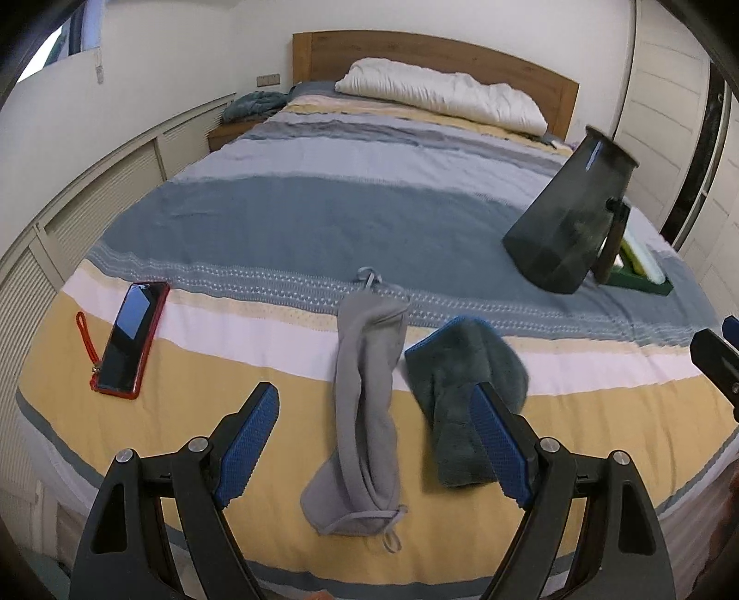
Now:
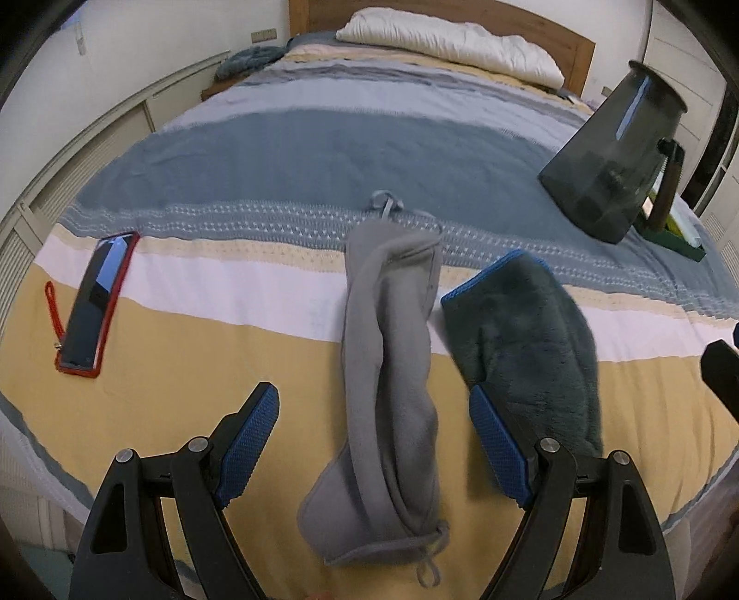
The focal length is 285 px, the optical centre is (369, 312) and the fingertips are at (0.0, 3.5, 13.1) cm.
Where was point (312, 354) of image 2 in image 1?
[311, 389]
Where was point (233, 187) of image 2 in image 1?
[247, 252]
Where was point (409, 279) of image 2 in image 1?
[382, 337]
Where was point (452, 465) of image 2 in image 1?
[409, 467]
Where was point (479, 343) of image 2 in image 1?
[432, 382]
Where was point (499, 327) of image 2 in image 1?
[445, 372]
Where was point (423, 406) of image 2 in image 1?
[388, 425]
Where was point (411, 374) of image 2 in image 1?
[378, 402]
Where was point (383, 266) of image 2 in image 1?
[364, 328]
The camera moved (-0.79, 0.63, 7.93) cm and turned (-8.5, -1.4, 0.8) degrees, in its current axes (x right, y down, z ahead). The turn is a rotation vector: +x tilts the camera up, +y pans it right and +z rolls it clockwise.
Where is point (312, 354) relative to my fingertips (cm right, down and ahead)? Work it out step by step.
In image 1: (311, 389)
Lens distortion: small
With the camera's turn undone = (311, 389) rotated by (8.5, 1.4, -0.8) degrees = (321, 346)
Shift in x = 321 - 312 = 9 px, too small to triangulate
Depth by eye ≈ 17.2 cm
Right of the camera = (x - centre x) · depth / focal length = (312 - 369) · 17.2 / 285 = -3.4 cm
Down from the camera = (y - centre y) · depth / focal length = (354 - 312) · 17.2 / 285 = 2.5 cm
From the fingertips = (right, down, depth) - fingertips = (-3.4, 2.5, 17.2) - (0.0, 3.5, 13.1) = (-3.4, -1.0, 4.1) cm
Is that point where the fingertips would close? no
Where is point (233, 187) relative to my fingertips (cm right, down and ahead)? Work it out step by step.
In image 1: (247, 252)
Lens distortion: too large to triangulate
Depth by eye ≈ 25.9 cm
Right of the camera ≈ -14.5 cm
Down from the camera ≈ -13.4 cm
From the fingertips = (right, down, depth) - fingertips = (-14.5, -13.4, 25.9) - (0.0, 3.5, 13.1) = (-14.5, -16.9, 12.8) cm
Is that point where the fingertips would close? no
